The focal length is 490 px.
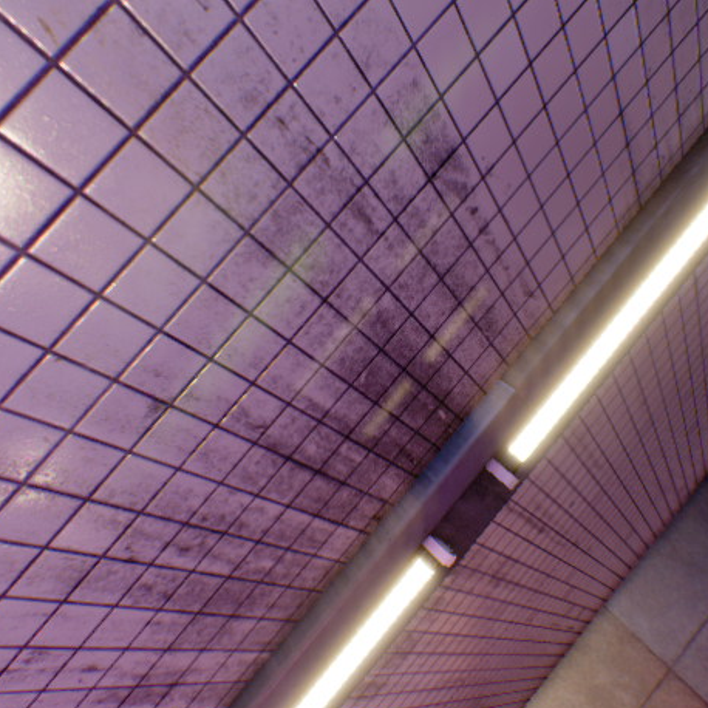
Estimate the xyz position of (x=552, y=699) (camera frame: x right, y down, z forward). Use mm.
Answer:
(1999, 3428, 4890)

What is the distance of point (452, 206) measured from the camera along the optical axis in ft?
4.41

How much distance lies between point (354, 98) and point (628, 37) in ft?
3.20

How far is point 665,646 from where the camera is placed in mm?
4528

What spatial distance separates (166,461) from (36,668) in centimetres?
64

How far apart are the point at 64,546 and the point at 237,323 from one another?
648 millimetres

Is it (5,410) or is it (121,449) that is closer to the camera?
(5,410)

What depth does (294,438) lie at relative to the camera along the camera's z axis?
1.46m

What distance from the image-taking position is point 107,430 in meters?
1.14

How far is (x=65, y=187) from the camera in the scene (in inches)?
34.7

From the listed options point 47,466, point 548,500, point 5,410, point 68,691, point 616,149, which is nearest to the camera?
point 5,410

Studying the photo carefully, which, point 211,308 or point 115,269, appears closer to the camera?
point 115,269

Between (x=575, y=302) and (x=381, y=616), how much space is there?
1539 mm

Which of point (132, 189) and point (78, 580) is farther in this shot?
point (78, 580)

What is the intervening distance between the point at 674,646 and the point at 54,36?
19.8 feet

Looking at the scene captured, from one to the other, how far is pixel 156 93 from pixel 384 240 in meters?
0.60

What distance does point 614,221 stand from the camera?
5.92ft

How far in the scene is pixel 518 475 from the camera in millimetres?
2358

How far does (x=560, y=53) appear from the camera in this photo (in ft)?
4.19

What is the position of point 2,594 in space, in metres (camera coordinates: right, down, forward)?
(-0.77, 0.53, 1.21)

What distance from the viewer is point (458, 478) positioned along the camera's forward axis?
1.89m

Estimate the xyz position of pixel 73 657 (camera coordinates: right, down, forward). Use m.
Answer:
(-0.73, 0.79, 1.42)

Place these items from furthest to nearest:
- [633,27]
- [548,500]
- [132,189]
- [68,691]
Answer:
[548,500], [68,691], [633,27], [132,189]
